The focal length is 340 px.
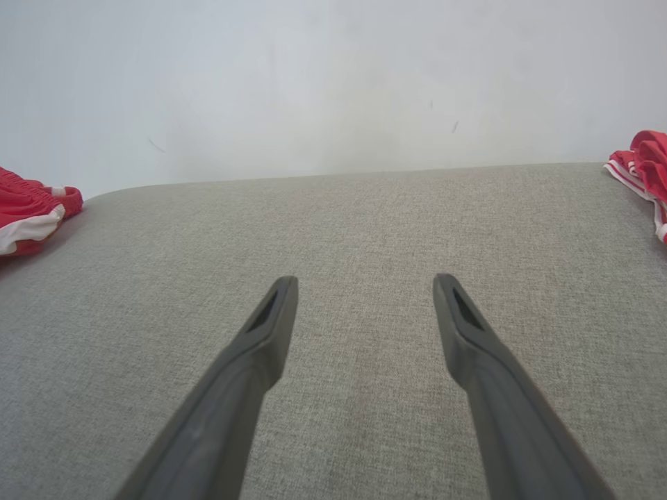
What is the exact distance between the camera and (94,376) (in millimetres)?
218

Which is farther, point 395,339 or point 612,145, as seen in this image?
point 612,145

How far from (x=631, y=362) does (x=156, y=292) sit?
0.29 meters

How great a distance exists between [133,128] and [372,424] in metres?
0.72

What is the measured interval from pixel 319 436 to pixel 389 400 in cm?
3.5

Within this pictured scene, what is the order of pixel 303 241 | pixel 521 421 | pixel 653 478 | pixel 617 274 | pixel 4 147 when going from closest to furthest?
pixel 521 421 < pixel 653 478 < pixel 617 274 < pixel 303 241 < pixel 4 147

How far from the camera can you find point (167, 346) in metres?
0.22

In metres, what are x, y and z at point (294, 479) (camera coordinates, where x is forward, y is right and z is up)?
(0.143, -0.016, -0.096)

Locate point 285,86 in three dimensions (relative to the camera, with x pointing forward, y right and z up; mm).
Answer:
(519, -72, 246)

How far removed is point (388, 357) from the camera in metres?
0.17

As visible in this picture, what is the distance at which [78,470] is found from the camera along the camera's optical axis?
0.18 metres

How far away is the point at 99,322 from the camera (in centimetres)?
25.6

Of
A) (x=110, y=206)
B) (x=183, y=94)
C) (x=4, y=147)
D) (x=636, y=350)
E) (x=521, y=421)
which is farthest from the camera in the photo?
(x=4, y=147)

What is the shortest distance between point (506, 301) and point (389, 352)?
7.2cm

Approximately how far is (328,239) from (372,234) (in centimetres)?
3.5

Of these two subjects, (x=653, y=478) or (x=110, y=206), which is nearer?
(x=653, y=478)

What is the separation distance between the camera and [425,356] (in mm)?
167

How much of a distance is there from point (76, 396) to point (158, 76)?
550 mm

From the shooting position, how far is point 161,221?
1.235 feet

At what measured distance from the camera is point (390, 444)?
142mm

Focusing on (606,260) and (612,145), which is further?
(612,145)

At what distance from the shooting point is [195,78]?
56.7 cm

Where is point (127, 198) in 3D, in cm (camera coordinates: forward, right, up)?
(49.1, -27.7, 7.0)
